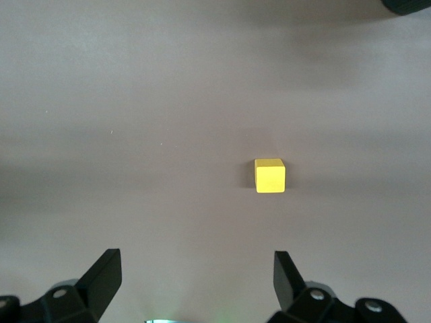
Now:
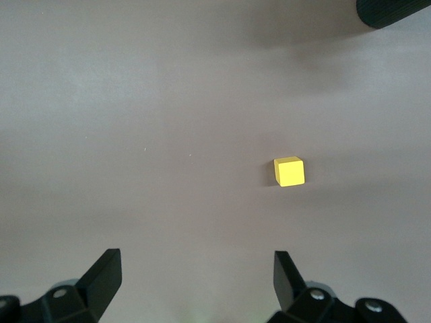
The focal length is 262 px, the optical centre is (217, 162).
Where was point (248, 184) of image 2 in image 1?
[223, 183]
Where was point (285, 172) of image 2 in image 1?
[263, 178]
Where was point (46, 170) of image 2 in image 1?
[3, 143]
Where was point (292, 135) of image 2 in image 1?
[279, 134]
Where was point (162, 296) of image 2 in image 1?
[125, 284]
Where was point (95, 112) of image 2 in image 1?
[56, 83]
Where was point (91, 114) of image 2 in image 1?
[52, 86]
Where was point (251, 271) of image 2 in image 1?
[219, 272]
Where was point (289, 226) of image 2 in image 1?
[265, 232]
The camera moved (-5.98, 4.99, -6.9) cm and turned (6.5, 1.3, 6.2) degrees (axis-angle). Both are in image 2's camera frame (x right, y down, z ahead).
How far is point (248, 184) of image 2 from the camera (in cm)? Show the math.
In image 1: (223, 183)
Lens distortion: small
Without the rotation = (223, 183) rotated by (-6.5, -1.3, -6.2) degrees = (221, 213)
Disparity in y = 213 − 184 = 29 px
Pixels from centre = 213 − 162 = 51 px
Depth = (focal length × move down − pixels from centre × move ahead) / disparity = (262 × 4.99 − 51 × (-6.9)) / 29 = (1307.38 − (-351.9)) / 29 = 1659.28 / 29 = 57.2 cm
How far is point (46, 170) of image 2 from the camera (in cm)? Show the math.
In image 1: (3, 143)
Lens distortion: small
Without the rotation = (3, 143) rotated by (-6.5, -1.3, -6.2) degrees = (-7, 197)
Disparity in x = -7 − 46 = -53 px
Pixels from centre = -7 − 217 = -224 px
Depth = (focal length × move right − pixels from centre × move ahead) / disparity = (262 × (-5.98) − (-224) × (-6.9)) / (-53) = (-1566.76 − 1545.6) / (-53) = -3112.36 / (-53) = 58.7 cm
